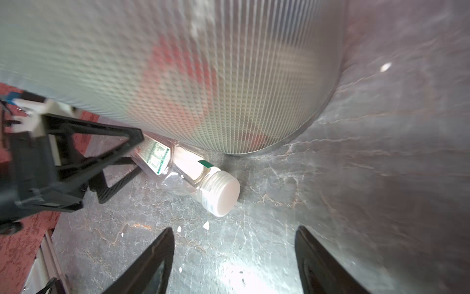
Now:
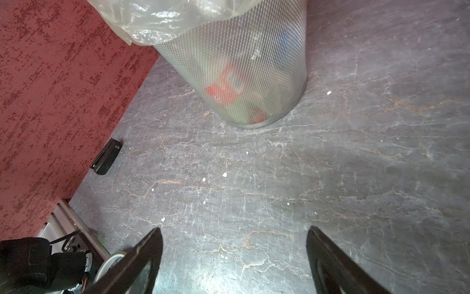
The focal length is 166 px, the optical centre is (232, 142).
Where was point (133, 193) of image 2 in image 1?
[104, 236]
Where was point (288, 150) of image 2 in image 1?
[308, 191]
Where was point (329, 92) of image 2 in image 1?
[386, 67]
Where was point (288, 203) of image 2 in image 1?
out of view
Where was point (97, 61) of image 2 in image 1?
hidden
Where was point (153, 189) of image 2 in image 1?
[123, 235]
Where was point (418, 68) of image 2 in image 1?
out of view
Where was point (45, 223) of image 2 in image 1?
[34, 258]
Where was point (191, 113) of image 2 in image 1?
hidden
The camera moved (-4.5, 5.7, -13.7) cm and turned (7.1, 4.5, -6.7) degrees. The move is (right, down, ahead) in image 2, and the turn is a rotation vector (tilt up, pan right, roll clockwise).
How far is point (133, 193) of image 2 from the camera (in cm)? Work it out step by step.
Match in image 1: (104, 236)
Lens distortion: small, but non-square pixels can throw off triangulation
Estimated depth ~ 41.6 cm
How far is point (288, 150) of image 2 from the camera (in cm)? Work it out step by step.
Match in image 1: (308, 191)
Lens distortion: small
Corrected for the turn = (308, 191) rotated by (-7.1, -4.5, 6.7) degrees = (289, 220)
Parallax in y = 220 - 150 = 70 px
Pixels from centre = 220 - 142 = 78 px
Depth = (focal length * move down - pixels from centre * move ahead) / parallax = (166 * 5.7 - 78 * (-13.7)) / 70 = (946.2 - (-1068.6)) / 70 = 2014.8 / 70 = 28.8 cm
